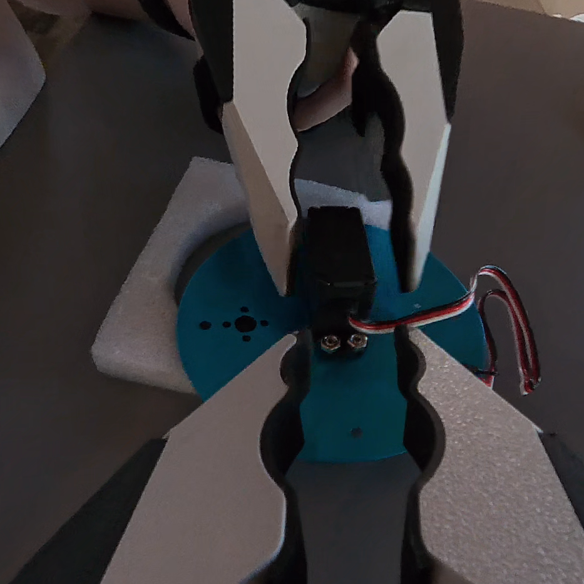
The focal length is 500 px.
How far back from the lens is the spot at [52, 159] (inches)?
approx. 10.8 in
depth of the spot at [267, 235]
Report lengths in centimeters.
approx. 18.4 cm
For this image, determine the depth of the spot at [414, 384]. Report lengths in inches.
approx. 4.1 in
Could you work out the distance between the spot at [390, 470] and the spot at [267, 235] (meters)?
approx. 0.094 m
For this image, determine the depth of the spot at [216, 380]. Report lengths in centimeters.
approx. 18.0 cm
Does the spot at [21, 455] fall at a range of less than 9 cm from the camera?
no
